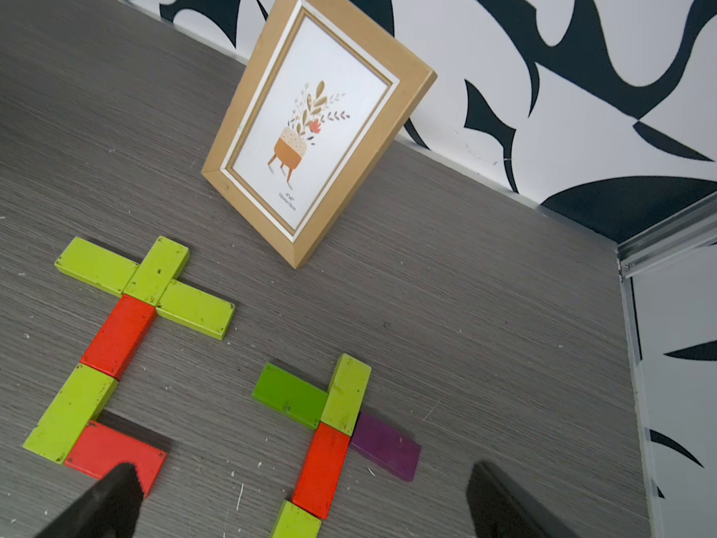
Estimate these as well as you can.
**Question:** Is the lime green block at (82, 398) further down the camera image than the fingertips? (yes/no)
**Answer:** No

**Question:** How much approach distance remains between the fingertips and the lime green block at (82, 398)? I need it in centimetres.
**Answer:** 12.6 centimetres

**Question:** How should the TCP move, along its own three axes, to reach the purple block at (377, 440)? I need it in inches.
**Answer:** Right by 2.1 inches, then down by 5.9 inches, then forward by 5.5 inches

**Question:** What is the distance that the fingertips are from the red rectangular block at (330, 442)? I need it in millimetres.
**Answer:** 192 millimetres

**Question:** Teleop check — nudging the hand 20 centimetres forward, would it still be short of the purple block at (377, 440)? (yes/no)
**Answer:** No

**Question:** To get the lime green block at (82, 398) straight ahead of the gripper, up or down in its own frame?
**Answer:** Down

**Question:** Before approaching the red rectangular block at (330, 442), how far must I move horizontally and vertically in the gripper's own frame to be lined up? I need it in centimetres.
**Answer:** Right by 1.4 centimetres, then down by 14.1 centimetres

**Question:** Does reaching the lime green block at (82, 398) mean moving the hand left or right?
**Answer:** Left

